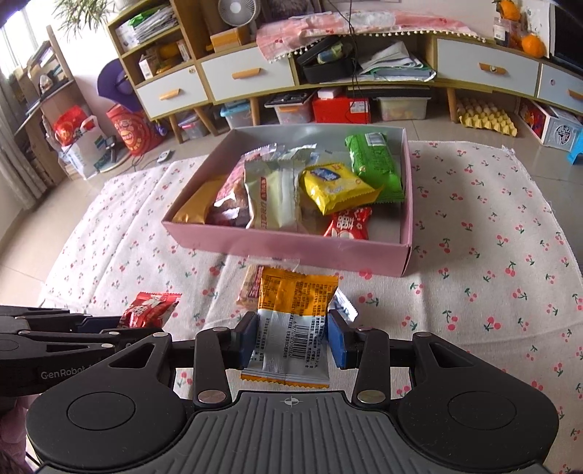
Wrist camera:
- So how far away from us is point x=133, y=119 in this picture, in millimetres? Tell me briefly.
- From the lens, point x=133, y=119 is about 1187 millimetres away.
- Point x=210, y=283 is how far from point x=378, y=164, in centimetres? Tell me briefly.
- As the crow flies, point x=378, y=164 to point x=210, y=283 is 21.3 centimetres.
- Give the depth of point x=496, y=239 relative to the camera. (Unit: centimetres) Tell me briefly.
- The camera sees point x=496, y=239 at a depth of 22.7 centimetres.
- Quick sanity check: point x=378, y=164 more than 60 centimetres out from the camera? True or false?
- False.
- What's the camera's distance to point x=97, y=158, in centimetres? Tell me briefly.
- Looking through the camera, point x=97, y=158 is about 139.2 centimetres away.
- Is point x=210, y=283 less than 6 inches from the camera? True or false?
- False.
